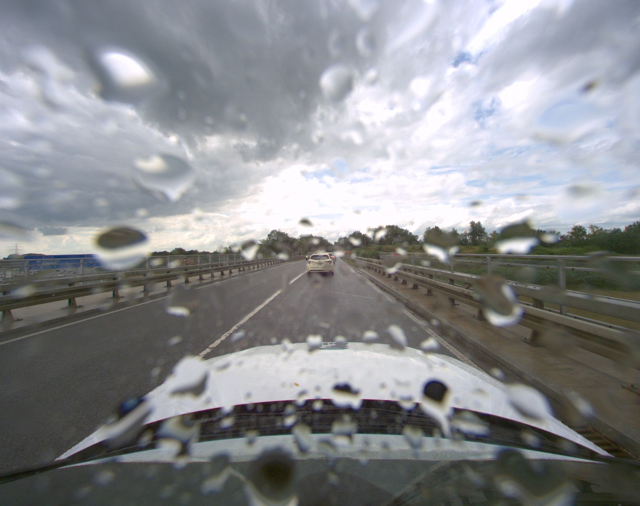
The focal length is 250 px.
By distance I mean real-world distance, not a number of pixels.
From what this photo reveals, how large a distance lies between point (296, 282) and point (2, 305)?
8.93 m

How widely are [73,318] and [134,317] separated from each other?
5.17ft

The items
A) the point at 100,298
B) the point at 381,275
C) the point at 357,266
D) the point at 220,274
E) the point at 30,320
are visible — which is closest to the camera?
the point at 30,320

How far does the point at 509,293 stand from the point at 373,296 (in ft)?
14.0

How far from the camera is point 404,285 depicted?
981 cm

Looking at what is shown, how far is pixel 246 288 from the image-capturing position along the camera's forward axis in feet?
34.7

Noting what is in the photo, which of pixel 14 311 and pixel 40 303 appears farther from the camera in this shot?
pixel 14 311

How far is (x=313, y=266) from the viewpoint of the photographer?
15342mm

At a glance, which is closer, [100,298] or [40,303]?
[40,303]

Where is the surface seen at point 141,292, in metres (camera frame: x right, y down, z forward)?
(-6.66, 1.46, 9.40)

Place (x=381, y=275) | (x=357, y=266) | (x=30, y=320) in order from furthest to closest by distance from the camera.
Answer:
(x=357, y=266) → (x=381, y=275) → (x=30, y=320)

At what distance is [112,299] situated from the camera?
7970mm

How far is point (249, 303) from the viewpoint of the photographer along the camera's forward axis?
7459 millimetres

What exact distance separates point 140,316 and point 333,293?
560 centimetres

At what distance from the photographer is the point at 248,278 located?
14.7 m

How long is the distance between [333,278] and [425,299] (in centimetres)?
790

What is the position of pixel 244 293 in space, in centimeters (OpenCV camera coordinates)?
(-279, 148, 925)

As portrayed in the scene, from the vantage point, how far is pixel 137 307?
703 centimetres

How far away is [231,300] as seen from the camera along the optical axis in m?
7.94

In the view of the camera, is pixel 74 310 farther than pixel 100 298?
No

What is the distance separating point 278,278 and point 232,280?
98.8 inches

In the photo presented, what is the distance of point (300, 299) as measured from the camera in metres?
7.84

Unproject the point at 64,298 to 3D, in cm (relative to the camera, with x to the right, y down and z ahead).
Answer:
(-648, 115, 644)
